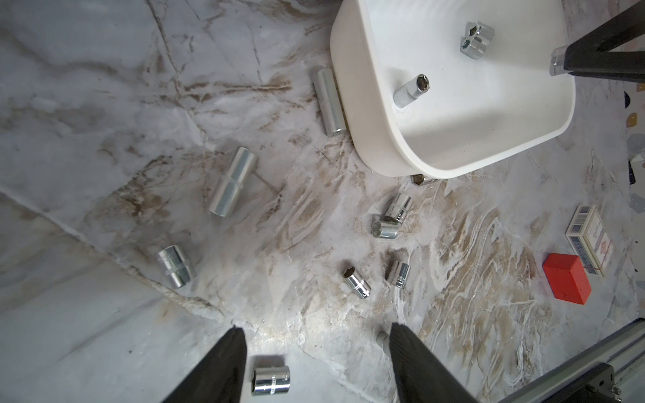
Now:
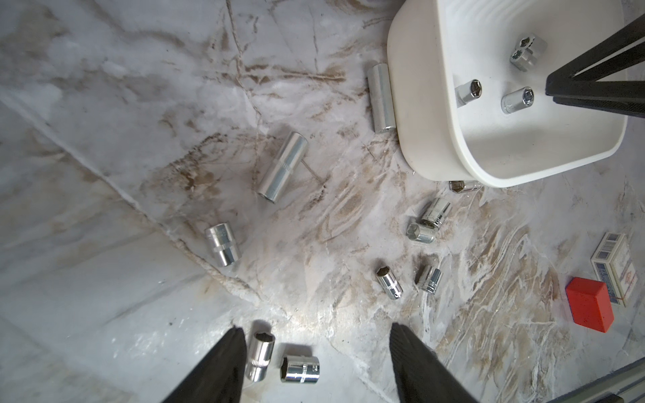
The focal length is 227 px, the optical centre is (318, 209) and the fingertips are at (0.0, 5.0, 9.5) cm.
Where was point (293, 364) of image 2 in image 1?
[262, 377]
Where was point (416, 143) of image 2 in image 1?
[366, 143]
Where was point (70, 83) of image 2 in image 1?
out of view
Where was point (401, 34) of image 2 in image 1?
[339, 38]
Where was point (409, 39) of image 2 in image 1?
[345, 43]
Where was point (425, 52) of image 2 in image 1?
[358, 55]
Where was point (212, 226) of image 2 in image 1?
[162, 249]
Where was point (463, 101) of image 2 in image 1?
[413, 96]
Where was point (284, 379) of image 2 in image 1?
[254, 393]
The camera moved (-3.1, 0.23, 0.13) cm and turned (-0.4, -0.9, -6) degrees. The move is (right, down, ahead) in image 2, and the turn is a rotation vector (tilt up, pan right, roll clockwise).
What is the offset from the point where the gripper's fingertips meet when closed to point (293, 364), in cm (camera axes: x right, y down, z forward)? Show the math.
Match in image 1: (262, 377)
Lens distortion: small
Corrected for the turn = (262, 377) rotated by (0.4, 0.9, 6) degrees = (249, 367)
Disparity in x = 249 - 293 = -44 px
Pixels from centre = 249 - 318 = -69 px
Depth = (focal length * move right - pixels from centre * move ahead) / disparity = (227 * (-3.1) - (-69) * 0.13) / (-44) = (-703.7 - (-8.97)) / (-44) = -694.73 / (-44) = 15.8 cm
Right of the camera: about -1.7 cm
Down from the camera: about 10.1 cm
Offset = (right, down, depth) - fingertips = (-1.7, 10.1, 15.8) - (0.0, 5.0, 9.5) = (-1.7, 5.1, 6.3) cm
Is that point where the fingertips would close? no
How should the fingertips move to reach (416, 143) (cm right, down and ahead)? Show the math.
Match in image 1: (366, 143)
Lens distortion: small
Corrected for the turn = (366, 143) rotated by (0.4, 0.9, 6) degrees = (377, 147)
Disparity in x = 377 - 416 = -39 px
Pixels from centre = 377 - 318 = 59 px
Depth = (focal length * move right - pixels from centre * move ahead) / disparity = (227 * (-3.1) - 59 * 0.13) / (-39) = (-703.7 - 7.67) / (-39) = -711.37 / (-39) = 18.2 cm
Right of the camera: about 7.9 cm
Down from the camera: about -5.0 cm
Offset = (right, down, depth) - fingertips = (7.9, -5.0, 18.2) - (0.0, 5.0, 9.5) = (7.9, -10.0, 8.7) cm
Is that point where the fingertips would close? no
